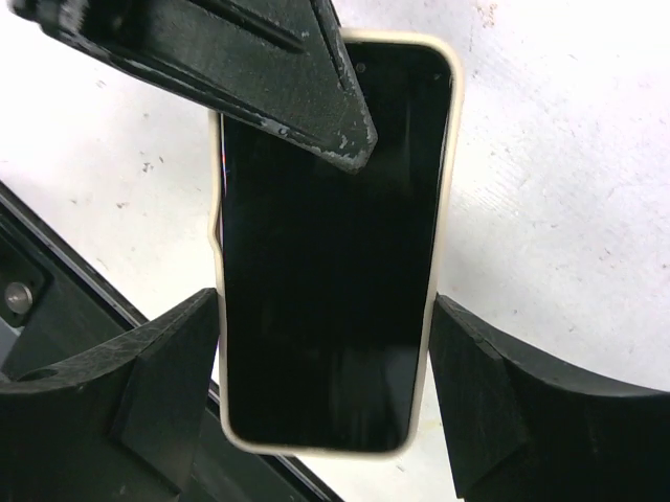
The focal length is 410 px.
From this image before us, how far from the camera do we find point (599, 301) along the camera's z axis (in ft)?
0.892

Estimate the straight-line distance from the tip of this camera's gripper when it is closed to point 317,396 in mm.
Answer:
36

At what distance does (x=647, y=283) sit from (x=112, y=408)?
12.18 inches

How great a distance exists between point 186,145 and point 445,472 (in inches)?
12.87

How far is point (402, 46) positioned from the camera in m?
0.113

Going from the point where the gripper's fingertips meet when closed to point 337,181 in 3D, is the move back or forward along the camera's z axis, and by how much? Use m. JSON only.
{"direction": "back", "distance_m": 0.023}

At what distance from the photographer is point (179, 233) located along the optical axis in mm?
345

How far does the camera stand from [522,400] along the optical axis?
7.5 centimetres

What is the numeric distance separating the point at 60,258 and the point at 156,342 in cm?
35.6

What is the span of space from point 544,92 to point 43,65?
411 millimetres

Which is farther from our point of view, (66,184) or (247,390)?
(66,184)

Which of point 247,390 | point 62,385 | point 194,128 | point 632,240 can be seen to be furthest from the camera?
point 194,128

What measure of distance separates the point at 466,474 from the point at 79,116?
401mm

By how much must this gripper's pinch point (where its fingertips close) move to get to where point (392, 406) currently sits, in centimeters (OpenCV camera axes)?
(2.5, 3.9, 0.2)

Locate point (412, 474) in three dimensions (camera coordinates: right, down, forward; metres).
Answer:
(0.062, 0.174, 0.317)

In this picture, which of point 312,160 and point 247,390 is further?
point 247,390

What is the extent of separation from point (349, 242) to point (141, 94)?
0.293 m

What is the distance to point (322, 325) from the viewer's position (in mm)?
143

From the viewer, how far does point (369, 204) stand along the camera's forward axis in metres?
0.129

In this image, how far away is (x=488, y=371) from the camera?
0.091 m

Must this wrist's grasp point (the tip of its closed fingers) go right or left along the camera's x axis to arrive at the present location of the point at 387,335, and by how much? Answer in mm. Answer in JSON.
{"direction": "right", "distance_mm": 22}

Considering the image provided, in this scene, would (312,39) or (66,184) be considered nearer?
(312,39)

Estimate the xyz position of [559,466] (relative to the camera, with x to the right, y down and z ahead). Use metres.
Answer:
(0.037, 0.035, 0.066)

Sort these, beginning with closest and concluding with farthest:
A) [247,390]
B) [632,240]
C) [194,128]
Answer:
[247,390] → [632,240] → [194,128]

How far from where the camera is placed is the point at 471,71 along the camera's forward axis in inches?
10.87

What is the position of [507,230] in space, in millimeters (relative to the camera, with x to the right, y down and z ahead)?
(119, -13, 281)

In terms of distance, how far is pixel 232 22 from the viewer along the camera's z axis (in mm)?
101
